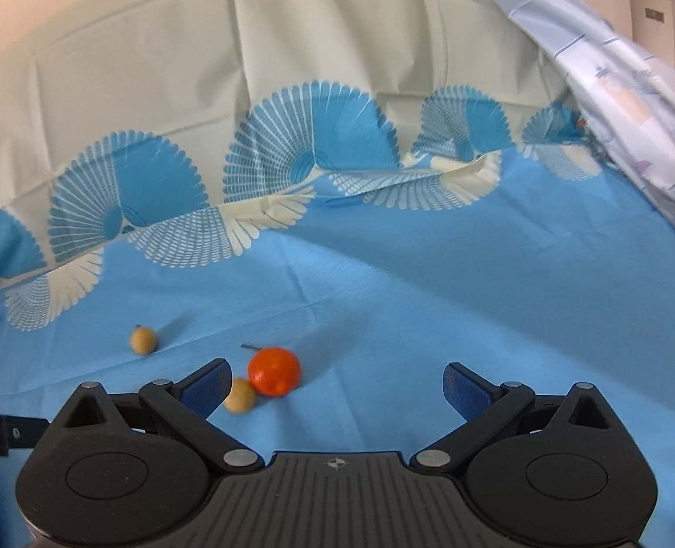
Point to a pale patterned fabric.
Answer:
[626, 103]

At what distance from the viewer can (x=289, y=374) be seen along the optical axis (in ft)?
0.712

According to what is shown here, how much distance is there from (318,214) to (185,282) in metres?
0.177

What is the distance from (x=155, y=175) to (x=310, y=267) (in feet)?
0.909

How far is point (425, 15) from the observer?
407mm

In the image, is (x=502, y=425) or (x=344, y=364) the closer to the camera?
(x=502, y=425)

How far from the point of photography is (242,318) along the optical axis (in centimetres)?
28.3

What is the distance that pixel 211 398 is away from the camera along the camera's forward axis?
107mm

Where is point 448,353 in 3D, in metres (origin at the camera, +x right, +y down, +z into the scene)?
(0.082, 0.058, 0.227)

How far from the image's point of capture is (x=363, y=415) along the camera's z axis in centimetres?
20.3

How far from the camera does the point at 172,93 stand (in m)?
0.358

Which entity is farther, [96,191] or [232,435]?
[96,191]

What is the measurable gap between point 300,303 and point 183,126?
306 mm

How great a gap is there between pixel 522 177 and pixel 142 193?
0.554 metres

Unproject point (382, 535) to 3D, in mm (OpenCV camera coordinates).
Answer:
(7, 39, 37)

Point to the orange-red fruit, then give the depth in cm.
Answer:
(275, 372), 21.5 cm

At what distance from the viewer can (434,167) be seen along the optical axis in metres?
0.440

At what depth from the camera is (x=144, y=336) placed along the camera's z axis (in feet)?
0.835

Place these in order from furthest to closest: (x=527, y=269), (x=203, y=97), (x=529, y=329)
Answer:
(x=203, y=97), (x=527, y=269), (x=529, y=329)
